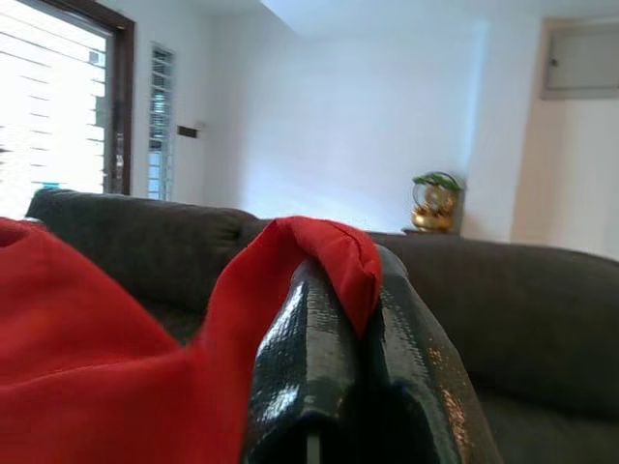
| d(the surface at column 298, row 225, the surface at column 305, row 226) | 0.4cm. |
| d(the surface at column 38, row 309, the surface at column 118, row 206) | 90.4cm. |
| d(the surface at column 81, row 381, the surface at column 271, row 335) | 7.5cm. |
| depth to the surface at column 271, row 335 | 6.1cm. |
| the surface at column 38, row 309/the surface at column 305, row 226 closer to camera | The surface at column 305, row 226. |
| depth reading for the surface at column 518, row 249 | 59.8cm. |
